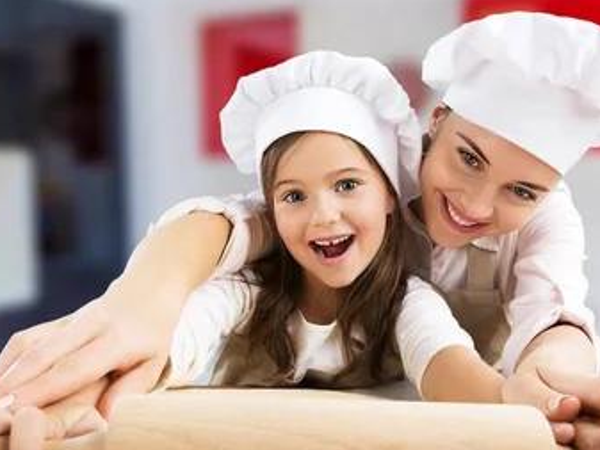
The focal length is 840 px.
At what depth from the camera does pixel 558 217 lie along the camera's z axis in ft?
2.56

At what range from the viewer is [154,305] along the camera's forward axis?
0.64 metres

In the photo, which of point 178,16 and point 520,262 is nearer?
point 520,262

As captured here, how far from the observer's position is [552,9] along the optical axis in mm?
2482

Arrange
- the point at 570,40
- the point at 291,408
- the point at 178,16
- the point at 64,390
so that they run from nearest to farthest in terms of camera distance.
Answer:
the point at 291,408 < the point at 64,390 < the point at 570,40 < the point at 178,16

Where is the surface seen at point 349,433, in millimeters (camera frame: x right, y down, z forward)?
(25, 104, 415)

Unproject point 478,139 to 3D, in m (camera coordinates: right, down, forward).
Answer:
(0.15, -0.07, 0.68)

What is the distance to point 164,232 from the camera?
723 mm

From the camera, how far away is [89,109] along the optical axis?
2.98 metres

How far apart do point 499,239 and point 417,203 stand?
87 millimetres

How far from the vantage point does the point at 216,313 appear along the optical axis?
72 cm

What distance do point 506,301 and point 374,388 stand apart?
0.16m

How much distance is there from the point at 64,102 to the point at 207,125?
555 millimetres

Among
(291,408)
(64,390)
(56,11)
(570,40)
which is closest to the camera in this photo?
(291,408)

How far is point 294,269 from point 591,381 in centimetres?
37

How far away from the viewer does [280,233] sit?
72 cm

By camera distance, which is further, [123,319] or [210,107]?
[210,107]

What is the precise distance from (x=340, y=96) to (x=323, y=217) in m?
0.11

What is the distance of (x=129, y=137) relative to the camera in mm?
3252

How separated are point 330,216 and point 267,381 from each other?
0.20m

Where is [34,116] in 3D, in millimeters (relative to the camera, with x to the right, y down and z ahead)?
(-824, -338, 2661)

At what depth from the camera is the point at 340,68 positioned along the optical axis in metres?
0.73

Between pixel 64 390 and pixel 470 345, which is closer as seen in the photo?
pixel 64 390
